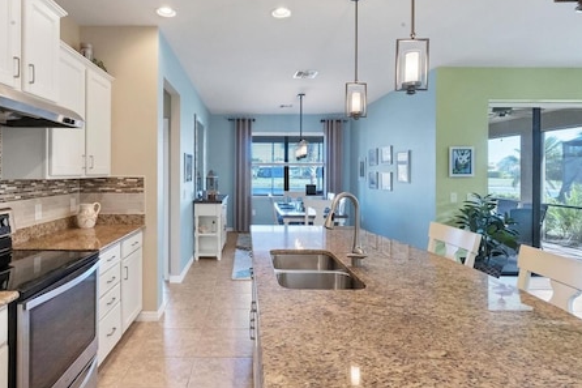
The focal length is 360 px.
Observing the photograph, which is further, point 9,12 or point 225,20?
point 225,20

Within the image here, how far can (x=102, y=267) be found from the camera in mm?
2303

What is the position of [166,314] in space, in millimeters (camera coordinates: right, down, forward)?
(-1224, 1159, 3412)

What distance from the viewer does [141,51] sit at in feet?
9.98

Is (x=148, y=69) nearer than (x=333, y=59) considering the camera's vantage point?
Yes

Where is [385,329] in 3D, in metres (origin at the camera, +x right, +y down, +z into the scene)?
(0.27, 0.39, 1.12)

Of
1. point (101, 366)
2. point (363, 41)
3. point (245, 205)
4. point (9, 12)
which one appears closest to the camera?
point (9, 12)

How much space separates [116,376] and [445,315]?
2158 millimetres

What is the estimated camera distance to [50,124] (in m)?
2.02

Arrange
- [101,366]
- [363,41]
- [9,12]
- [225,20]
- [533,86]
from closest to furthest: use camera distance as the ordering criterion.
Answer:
[9,12] → [101,366] → [225,20] → [363,41] → [533,86]

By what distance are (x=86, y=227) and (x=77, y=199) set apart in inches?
14.6

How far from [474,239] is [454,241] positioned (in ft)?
0.56

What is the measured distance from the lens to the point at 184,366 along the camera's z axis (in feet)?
8.32

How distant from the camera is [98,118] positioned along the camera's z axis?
277cm

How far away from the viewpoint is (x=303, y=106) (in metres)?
7.24

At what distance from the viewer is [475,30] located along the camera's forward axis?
137 inches

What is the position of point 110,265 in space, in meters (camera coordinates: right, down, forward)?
(-1.29, 0.51, 2.43)

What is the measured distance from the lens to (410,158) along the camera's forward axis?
5433 millimetres

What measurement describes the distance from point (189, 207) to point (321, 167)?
398cm

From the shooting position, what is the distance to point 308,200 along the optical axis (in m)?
4.98

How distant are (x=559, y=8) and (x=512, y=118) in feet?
8.30

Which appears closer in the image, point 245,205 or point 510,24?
point 510,24

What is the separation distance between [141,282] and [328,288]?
1.97 m
